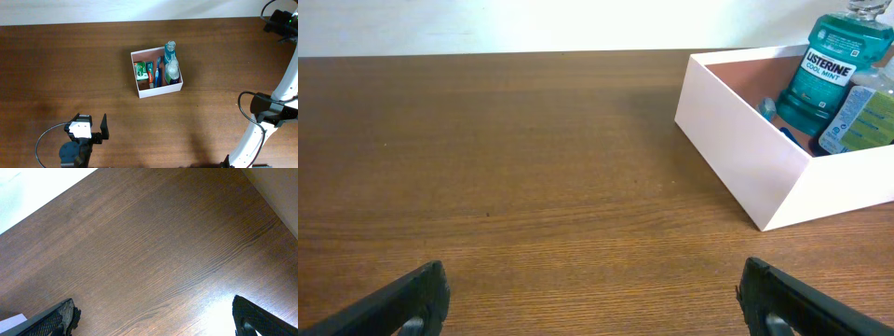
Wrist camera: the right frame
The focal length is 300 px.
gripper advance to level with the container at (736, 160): 20.6 cm
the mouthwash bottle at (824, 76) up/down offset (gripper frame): up by 1.4 cm
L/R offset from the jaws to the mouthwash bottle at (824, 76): right by 27.2 cm
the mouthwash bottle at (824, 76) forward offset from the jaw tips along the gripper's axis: 29.8 cm
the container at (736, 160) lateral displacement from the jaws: right by 14.1 cm
